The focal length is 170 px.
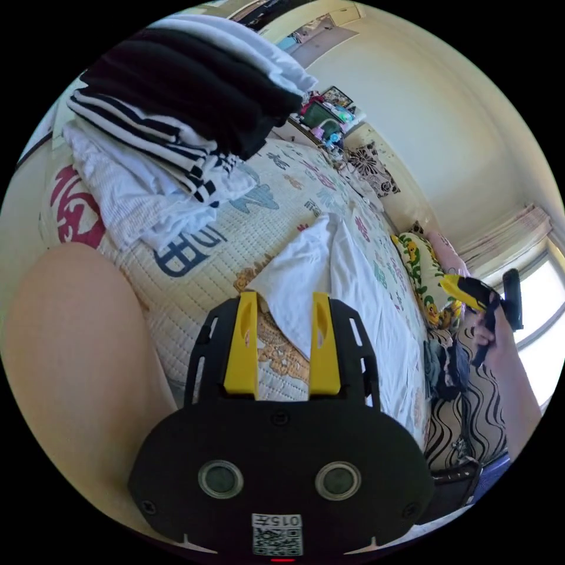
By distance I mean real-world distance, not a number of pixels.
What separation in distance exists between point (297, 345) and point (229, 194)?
283 mm

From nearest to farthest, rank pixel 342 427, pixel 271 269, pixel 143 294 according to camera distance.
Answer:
pixel 342 427, pixel 143 294, pixel 271 269

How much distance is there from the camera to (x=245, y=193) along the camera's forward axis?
1.103 ft

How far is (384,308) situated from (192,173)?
674 millimetres

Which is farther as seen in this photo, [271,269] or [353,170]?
[353,170]

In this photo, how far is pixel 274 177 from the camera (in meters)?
0.46

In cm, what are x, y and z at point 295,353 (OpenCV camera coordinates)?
(1.6, 10.2, 24.8)

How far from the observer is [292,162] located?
624 millimetres

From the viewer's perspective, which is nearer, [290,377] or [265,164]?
[290,377]

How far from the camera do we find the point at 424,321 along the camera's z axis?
4.483 ft

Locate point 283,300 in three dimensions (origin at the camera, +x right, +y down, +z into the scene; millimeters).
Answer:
(-2, 20, 267)

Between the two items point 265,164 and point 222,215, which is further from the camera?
point 265,164

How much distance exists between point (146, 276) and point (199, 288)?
71 mm

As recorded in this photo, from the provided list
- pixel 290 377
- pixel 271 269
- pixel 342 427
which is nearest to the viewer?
pixel 342 427

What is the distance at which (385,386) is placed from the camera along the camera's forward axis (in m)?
0.38

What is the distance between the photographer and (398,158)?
1626 mm

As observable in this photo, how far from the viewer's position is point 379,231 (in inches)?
50.09

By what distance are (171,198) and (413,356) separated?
3.473 feet

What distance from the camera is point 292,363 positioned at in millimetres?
238

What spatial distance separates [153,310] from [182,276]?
0.186 feet

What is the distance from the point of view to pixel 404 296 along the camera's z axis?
0.91m

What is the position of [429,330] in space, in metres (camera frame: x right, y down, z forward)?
(1.522, 0.445, 1.308)

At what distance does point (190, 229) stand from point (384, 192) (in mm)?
2527
